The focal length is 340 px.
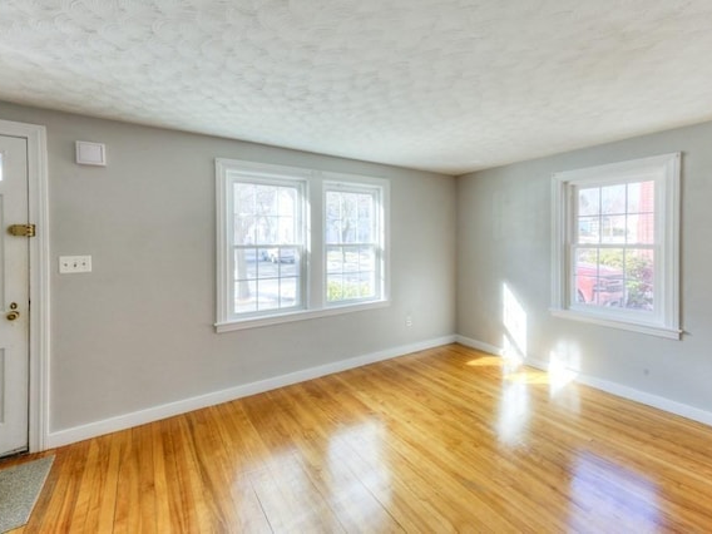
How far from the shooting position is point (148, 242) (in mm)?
2792

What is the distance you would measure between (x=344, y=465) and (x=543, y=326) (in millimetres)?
2757

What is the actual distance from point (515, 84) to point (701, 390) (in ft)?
9.25

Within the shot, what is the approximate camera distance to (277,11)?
1.43m

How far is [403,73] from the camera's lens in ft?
6.35

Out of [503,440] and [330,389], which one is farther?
[330,389]

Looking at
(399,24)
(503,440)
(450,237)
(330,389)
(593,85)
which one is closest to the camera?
(399,24)

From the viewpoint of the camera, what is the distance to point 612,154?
125 inches

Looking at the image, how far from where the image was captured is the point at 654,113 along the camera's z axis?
8.15 feet

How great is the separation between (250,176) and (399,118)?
59.6 inches

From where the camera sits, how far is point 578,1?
135 centimetres

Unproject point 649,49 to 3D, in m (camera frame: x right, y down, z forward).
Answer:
(1.45, -1.07, 1.67)

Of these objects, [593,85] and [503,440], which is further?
[503,440]

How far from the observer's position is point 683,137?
9.02 ft

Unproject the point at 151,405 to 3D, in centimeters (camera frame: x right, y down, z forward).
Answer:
(-166, 112, 283)

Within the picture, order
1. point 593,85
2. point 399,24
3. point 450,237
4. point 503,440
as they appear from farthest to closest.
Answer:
point 450,237, point 503,440, point 593,85, point 399,24

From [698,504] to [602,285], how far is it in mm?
1996

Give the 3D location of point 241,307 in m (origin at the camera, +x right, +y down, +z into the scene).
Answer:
(-1.09, 0.39, 3.30)

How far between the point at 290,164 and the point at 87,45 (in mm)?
1864

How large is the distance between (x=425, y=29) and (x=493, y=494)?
2440mm

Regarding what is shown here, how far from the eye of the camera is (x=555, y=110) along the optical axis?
2463mm

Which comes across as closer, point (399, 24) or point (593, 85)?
point (399, 24)

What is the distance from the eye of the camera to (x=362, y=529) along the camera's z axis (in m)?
1.73
